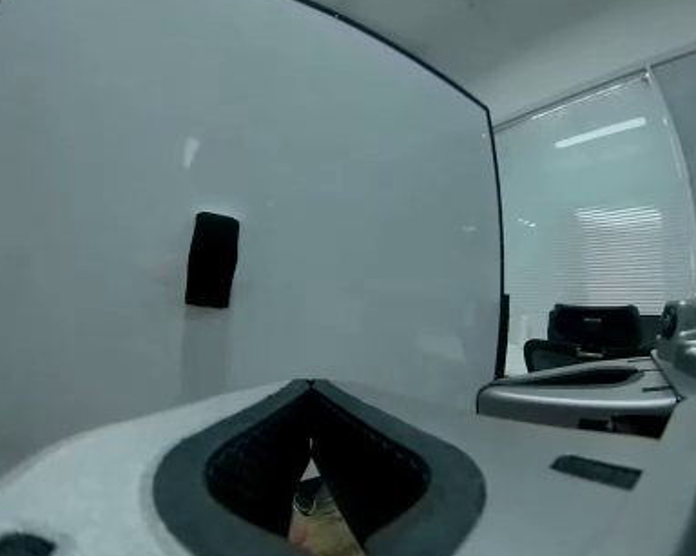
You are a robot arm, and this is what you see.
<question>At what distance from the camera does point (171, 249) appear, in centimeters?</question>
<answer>28.2</answer>
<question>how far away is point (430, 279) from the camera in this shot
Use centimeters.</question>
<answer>54.2</answer>
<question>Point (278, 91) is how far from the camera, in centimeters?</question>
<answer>35.6</answer>
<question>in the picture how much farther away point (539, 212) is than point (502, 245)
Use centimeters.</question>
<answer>103.4</answer>
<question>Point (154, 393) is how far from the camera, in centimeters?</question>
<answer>27.1</answer>
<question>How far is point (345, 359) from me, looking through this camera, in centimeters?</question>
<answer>42.5</answer>
